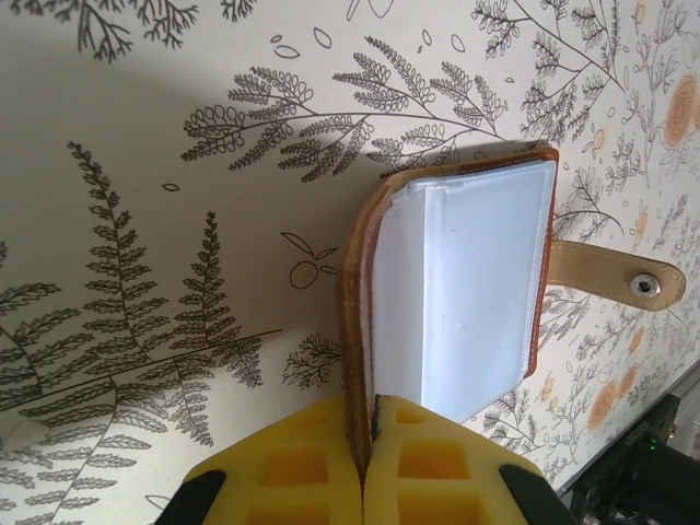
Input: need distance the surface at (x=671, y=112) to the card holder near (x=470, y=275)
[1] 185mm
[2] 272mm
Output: 1
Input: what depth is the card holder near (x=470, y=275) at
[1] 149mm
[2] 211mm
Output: 1
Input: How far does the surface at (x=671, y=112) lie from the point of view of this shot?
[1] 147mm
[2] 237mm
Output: 2
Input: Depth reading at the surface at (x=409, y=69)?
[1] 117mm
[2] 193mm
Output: 1
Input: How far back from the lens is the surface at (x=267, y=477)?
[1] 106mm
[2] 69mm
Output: 2
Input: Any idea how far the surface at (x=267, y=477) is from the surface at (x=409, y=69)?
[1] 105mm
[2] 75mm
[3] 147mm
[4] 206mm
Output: 1
